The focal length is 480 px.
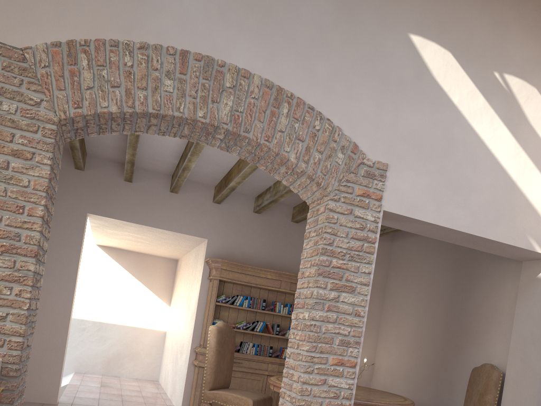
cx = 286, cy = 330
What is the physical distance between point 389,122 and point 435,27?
2.82 feet

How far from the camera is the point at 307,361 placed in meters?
3.42

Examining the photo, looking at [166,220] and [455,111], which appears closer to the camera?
[455,111]

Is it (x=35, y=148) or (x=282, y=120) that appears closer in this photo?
(x=35, y=148)

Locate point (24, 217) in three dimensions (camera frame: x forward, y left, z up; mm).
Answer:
(2763, 1515, 657)

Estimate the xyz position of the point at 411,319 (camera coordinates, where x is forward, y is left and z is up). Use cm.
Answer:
(625, -163, 16)

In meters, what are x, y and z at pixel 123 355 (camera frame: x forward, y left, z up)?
(8.54, 2.90, -0.44)

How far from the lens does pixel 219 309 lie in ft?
20.0

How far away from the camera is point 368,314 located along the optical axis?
687 centimetres

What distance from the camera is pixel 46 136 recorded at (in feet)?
9.11

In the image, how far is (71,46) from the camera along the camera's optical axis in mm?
2798

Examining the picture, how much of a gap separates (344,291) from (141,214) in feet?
10.9

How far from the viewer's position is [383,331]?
6838mm

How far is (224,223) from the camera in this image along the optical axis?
6.09 meters

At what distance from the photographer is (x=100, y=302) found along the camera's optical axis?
27.4ft

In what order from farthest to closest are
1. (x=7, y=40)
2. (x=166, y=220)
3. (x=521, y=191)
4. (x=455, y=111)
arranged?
(x=166, y=220) → (x=521, y=191) → (x=455, y=111) → (x=7, y=40)

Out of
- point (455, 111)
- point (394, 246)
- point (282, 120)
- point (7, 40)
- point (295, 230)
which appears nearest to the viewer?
point (7, 40)

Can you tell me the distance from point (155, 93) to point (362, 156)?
4.81ft

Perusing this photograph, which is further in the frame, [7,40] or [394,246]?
[394,246]

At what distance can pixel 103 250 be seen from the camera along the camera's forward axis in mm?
8343

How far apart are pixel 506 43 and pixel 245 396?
3.78 meters

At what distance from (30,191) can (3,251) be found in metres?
0.38

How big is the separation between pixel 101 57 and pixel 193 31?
609 mm
